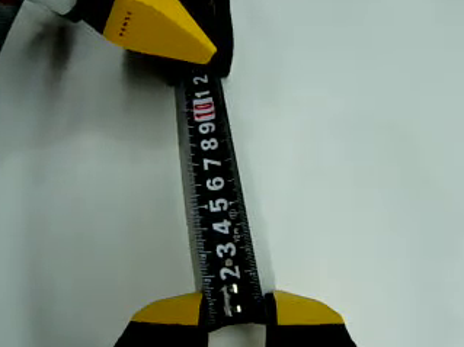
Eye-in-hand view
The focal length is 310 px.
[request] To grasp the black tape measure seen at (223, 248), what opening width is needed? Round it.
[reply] About 2 cm
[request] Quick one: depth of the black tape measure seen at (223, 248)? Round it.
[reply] About 11 cm
